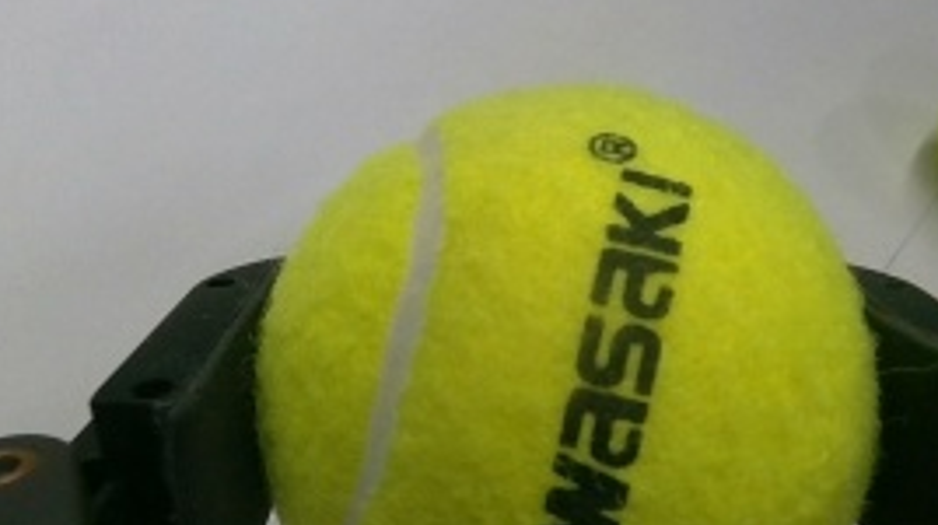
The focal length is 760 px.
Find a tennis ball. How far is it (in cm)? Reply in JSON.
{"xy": [565, 355], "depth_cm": 6.8}
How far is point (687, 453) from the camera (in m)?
0.069
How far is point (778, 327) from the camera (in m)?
0.071
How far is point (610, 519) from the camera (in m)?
0.070
